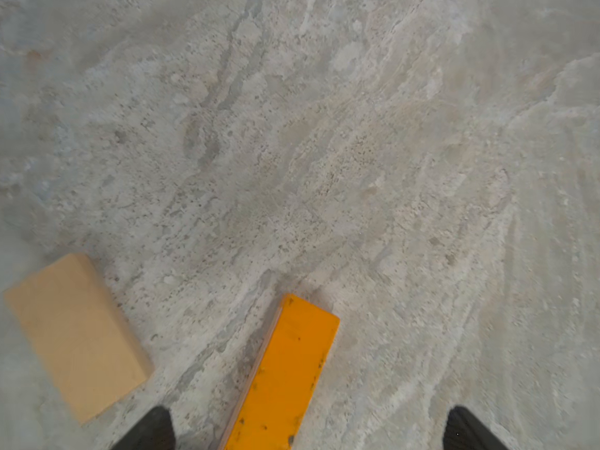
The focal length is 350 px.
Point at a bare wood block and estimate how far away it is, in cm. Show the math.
Location: (72, 319)
Edge pixels: (41, 270), (118, 399)
Apparent size = √((118 − 41)² + (399 − 270)²) = 150 px
Real size ≈ 5.8 cm
Depth = focal length × real size / apparent size = 350 × 5.8 / 150 = 13.5 cm
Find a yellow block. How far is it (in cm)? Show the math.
Location: (264, 425)
Edge pixels: (243, 395), (302, 418)
Apparent size = √((302 − 243)² + (418 − 395)²) = 63 px
Real size ≈ 2.8 cm
Depth = focal length × real size / apparent size = 350 × 2.8 / 63 = 15.6 cm
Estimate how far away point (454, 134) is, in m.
0.205
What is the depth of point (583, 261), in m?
0.217
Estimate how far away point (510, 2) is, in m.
0.225
